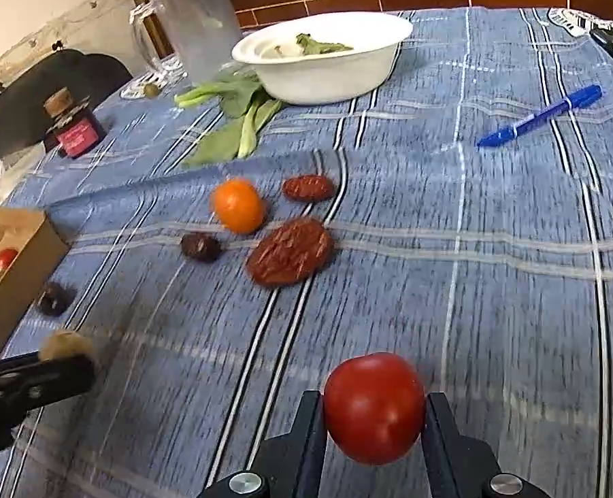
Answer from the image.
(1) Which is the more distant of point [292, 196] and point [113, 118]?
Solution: Point [113, 118] is the farther one.
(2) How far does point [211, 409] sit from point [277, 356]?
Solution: I'd say 1.5 inches.
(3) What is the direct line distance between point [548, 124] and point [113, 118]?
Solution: Just about 21.0 inches.
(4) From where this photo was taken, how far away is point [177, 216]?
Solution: 11.3 inches from the camera.
